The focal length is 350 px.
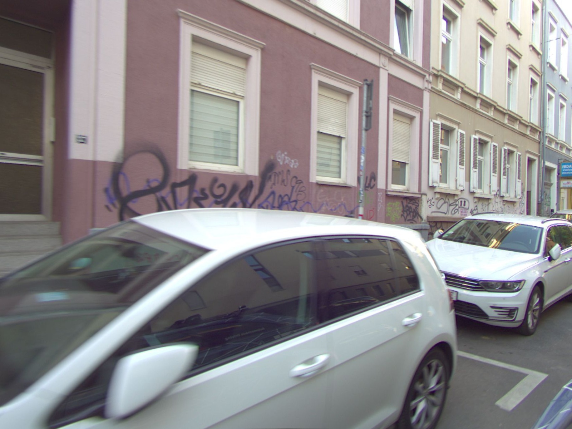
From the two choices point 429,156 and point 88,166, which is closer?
point 88,166

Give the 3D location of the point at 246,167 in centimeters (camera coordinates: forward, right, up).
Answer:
(612, -69, 78)

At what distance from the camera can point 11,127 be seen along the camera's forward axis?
5068 millimetres

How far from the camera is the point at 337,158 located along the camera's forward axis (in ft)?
25.8

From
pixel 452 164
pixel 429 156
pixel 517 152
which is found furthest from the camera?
pixel 517 152

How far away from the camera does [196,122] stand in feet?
18.7

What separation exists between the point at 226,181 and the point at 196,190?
1.82 ft

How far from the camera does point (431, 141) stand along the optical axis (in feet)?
32.5

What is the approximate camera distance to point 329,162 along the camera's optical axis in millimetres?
7735

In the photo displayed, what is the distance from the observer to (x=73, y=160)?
443 centimetres

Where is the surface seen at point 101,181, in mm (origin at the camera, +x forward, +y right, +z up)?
(4549, -2357, 406)

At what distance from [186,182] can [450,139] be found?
900 cm

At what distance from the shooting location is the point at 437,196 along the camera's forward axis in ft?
33.6

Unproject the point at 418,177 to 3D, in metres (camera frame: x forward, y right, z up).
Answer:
(9.59, 3.59, 0.95)

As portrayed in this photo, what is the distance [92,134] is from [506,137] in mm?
14273

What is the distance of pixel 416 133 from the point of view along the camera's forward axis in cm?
955

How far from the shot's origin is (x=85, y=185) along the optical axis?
450 centimetres

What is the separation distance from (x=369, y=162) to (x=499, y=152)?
759 cm

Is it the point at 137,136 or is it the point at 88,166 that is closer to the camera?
the point at 88,166

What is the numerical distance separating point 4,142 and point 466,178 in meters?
11.4

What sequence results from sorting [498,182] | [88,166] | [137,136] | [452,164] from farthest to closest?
[498,182], [452,164], [137,136], [88,166]

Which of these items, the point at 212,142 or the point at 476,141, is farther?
the point at 476,141

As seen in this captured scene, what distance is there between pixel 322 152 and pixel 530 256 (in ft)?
13.7
